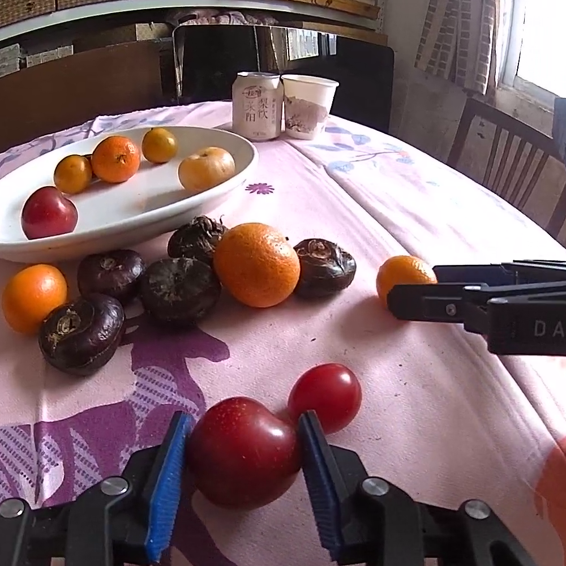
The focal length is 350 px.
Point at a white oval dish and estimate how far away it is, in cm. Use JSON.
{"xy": [112, 235], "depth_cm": 17.7}
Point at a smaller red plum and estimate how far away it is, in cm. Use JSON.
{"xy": [326, 397], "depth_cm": 13.1}
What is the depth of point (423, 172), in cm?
33.5
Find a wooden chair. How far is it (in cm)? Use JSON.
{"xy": [509, 156], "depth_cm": 57.9}
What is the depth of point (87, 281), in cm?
17.8
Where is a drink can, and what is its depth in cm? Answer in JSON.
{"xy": [258, 105], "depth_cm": 35.8}
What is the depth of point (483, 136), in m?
0.606
